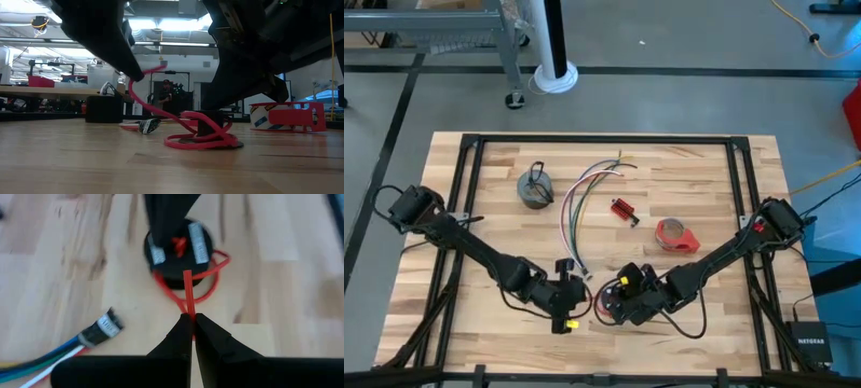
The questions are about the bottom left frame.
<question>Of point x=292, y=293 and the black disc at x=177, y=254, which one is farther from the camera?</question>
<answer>point x=292, y=293</answer>
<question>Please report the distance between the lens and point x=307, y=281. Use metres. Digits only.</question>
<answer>0.189</answer>
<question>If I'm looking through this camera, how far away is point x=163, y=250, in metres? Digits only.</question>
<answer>0.161</answer>
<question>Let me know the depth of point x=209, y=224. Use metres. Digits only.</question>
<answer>0.214</answer>
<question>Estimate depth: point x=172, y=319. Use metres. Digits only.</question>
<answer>0.177</answer>
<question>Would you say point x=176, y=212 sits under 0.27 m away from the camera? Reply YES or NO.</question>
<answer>YES</answer>
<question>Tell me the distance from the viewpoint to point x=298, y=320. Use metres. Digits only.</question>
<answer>0.176</answer>
